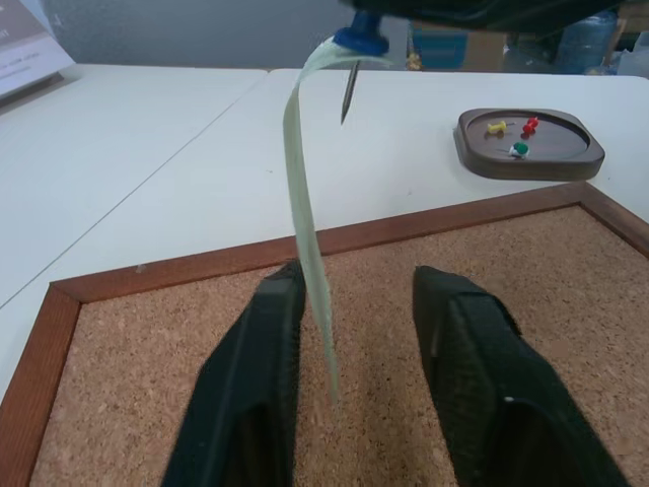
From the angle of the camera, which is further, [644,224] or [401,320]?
[644,224]

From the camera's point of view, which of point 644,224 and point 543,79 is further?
point 543,79

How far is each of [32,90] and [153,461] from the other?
0.53 meters

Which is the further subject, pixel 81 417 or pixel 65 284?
pixel 65 284

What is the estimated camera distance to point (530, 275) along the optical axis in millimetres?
182

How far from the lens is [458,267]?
18.9 cm

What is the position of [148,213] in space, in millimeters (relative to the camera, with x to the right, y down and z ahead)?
(-114, -22, 260)

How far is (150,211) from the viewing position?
261 mm

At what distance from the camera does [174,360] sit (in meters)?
0.16

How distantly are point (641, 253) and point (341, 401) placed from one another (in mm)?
161

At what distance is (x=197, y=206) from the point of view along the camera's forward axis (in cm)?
26.3

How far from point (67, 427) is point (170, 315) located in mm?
55

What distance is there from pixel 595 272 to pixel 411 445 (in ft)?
0.40

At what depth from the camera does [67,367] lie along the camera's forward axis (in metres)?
0.16

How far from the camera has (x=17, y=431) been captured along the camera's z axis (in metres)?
0.14

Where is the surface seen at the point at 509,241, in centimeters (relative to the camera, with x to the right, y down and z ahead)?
(9.4, -0.2, 20.0)

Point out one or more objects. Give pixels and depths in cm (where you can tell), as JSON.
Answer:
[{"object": "blue-headed pushpin", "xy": [361, 40]}, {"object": "yellow pushpin", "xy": [495, 127], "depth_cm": 29.7}, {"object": "red pushpin", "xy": [528, 127], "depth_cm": 29.3}, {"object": "green note", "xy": [309, 222]}, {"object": "tray", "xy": [477, 151], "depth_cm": 27.1}, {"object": "green pushpin", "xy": [519, 149], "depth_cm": 26.5}]

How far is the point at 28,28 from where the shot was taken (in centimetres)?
46.7
